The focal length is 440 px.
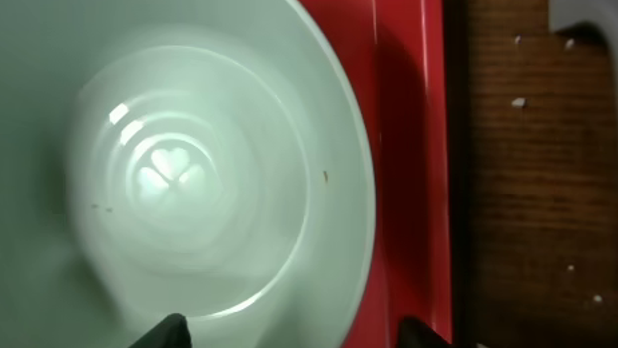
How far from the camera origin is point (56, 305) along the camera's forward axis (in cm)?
12.3

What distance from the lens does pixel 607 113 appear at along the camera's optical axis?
0.397 ft

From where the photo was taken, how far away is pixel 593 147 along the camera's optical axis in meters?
0.122

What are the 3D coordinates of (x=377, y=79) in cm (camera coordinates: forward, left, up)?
(12.7, -2.0, 2.7)

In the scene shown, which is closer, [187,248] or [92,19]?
[92,19]

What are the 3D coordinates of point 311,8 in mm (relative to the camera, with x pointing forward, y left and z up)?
(129, 0, 49)

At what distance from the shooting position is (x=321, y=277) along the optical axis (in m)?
0.114

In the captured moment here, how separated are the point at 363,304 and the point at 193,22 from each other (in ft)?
0.311

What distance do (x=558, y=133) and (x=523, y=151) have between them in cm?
1.0

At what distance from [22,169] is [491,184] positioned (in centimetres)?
13.7

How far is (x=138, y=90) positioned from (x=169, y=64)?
0.013m

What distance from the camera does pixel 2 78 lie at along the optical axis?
11.1 centimetres

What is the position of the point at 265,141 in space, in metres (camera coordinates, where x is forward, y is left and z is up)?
(0.129, 0.013, 0.010)

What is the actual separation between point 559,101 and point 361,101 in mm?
55

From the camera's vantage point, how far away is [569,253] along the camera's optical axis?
4.94 inches

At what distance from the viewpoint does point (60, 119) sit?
0.421 ft

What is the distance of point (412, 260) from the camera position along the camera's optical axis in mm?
129

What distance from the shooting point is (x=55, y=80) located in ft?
0.397
